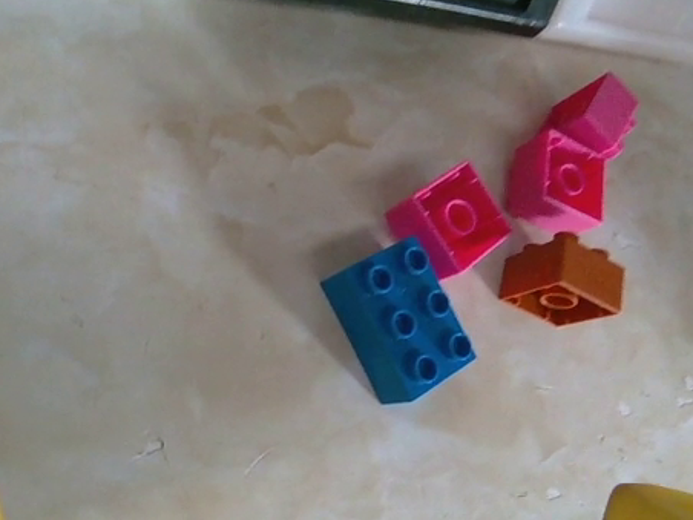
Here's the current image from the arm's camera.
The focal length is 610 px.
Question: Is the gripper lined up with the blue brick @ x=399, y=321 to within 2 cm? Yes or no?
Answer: no

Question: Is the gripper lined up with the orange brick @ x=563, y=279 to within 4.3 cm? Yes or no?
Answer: no

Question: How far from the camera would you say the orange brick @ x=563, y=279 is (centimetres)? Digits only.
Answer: 21.4

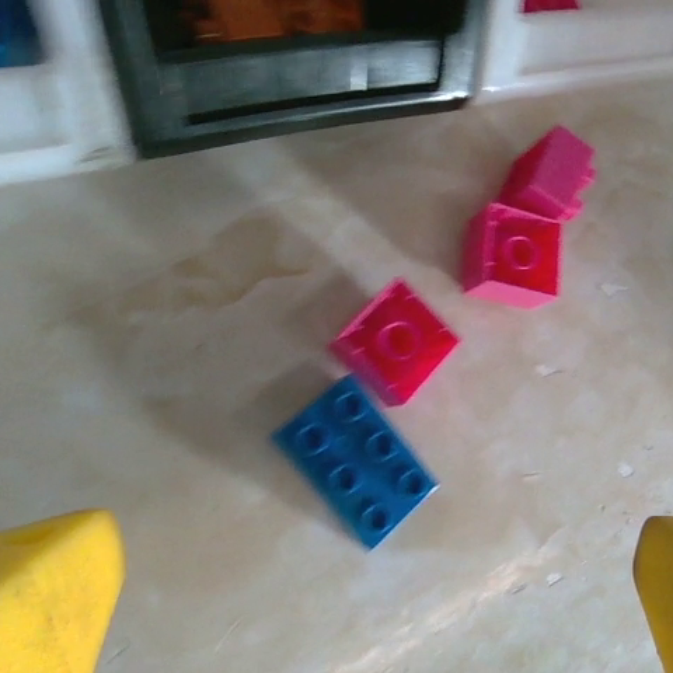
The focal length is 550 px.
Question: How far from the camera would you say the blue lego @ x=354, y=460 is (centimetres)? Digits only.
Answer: 17.5

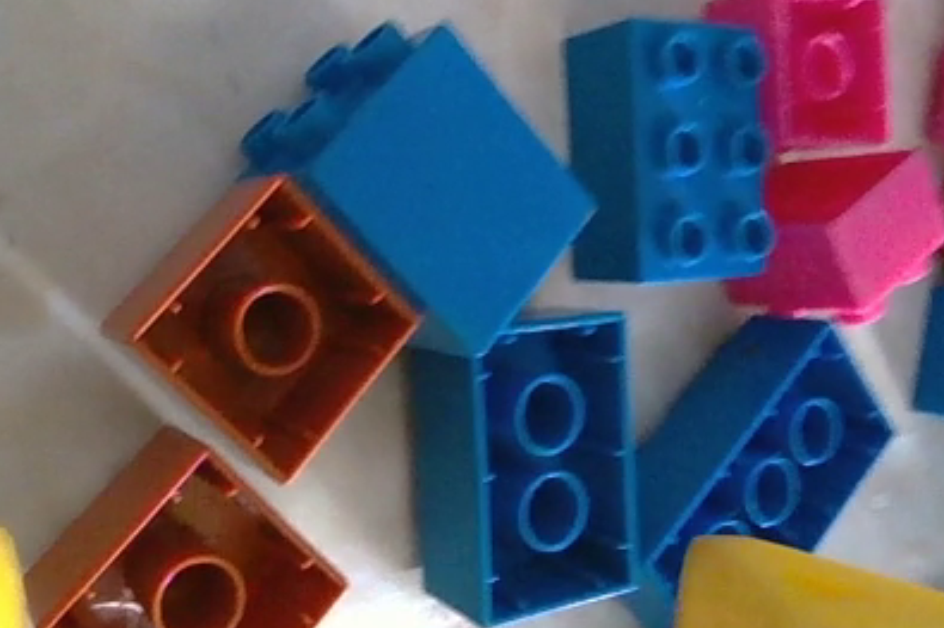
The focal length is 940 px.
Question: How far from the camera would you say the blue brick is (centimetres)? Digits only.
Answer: 15.4

